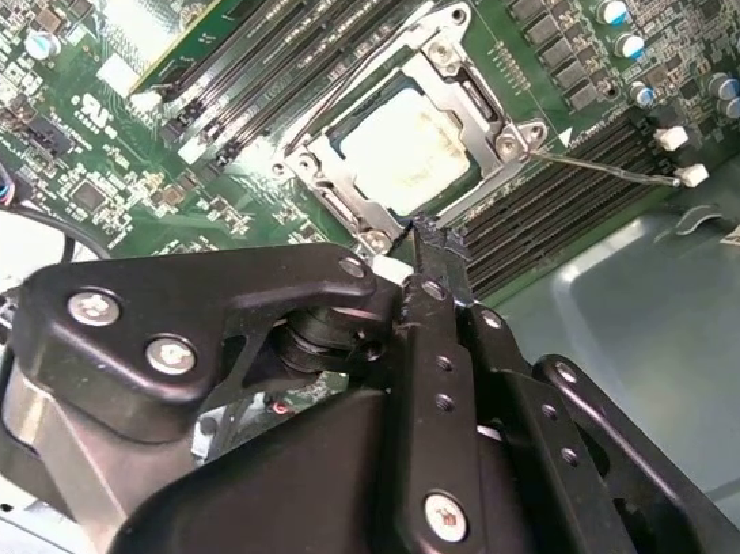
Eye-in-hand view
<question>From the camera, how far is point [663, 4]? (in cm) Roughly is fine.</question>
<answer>19 cm</answer>
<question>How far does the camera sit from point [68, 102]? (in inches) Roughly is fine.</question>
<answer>9 in</answer>
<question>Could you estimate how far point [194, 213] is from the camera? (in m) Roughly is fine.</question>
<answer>0.24 m</answer>
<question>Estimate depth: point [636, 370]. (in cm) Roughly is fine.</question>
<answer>19 cm</answer>
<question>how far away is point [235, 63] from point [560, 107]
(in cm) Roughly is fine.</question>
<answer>13 cm</answer>
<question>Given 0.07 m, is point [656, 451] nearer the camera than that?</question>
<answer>no</answer>
